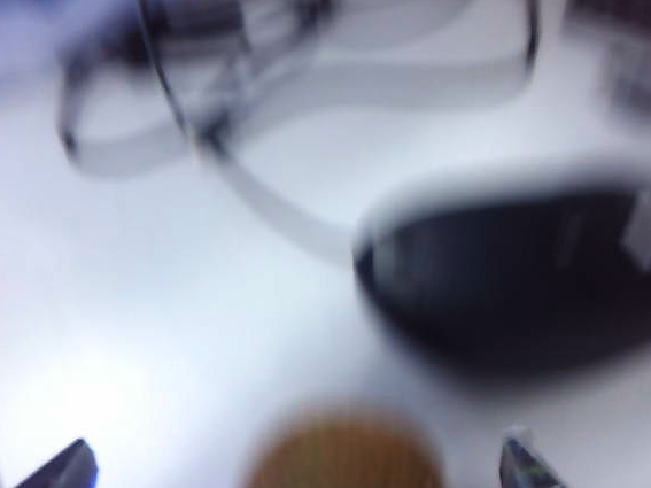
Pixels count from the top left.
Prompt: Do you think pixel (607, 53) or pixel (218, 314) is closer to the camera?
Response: Going with pixel (218, 314).

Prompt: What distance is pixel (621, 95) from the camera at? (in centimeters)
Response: I'd estimate 21.9 centimetres.

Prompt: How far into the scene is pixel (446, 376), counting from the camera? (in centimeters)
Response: Roughly 16.4 centimetres from the viewpoint.

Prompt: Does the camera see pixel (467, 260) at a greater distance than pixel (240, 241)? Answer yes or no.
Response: No

